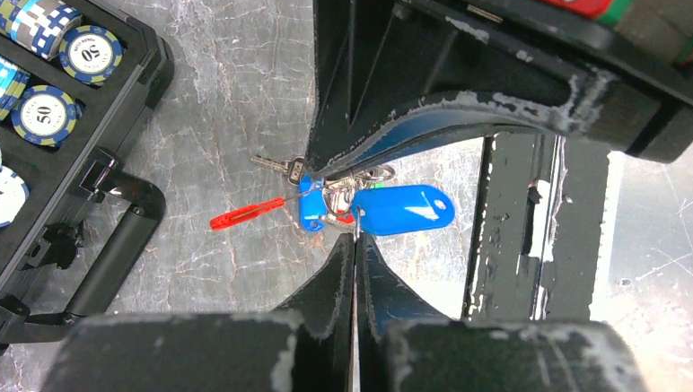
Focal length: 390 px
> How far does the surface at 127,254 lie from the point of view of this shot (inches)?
12.0 in
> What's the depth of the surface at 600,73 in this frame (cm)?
6.4 cm
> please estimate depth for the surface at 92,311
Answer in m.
0.304 m
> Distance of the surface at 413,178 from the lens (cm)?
33.8 cm
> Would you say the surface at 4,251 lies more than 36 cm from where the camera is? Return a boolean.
false
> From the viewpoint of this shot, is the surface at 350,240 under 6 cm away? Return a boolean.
false
